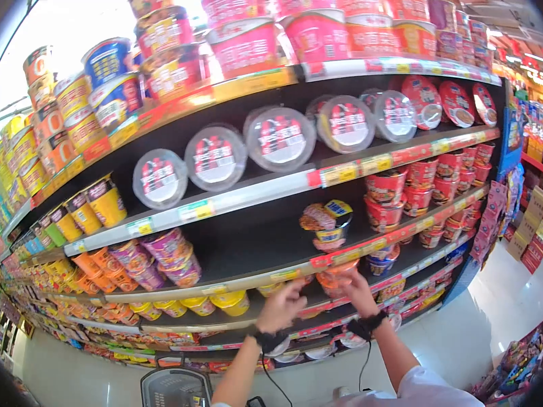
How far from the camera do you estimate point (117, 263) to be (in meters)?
0.535

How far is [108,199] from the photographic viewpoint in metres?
0.428

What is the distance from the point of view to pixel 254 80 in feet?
1.029

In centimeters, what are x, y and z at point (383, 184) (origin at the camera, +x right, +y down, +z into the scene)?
(29.4, -4.9, 49.2)

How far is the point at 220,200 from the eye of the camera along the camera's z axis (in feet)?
1.444

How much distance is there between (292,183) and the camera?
0.435m

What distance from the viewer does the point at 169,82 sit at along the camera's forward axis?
312 millimetres

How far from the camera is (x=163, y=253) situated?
1.646 ft

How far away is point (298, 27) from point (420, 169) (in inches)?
20.04

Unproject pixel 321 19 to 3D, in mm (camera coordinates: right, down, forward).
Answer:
(96, -358, 278)

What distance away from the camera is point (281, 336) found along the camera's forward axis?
1.287ft

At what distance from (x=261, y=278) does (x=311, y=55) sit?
58.1 cm

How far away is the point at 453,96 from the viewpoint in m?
0.470

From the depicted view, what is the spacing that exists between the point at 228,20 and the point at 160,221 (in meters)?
0.444

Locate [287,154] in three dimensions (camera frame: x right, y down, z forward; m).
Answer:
(0.035, -0.109, 0.450)
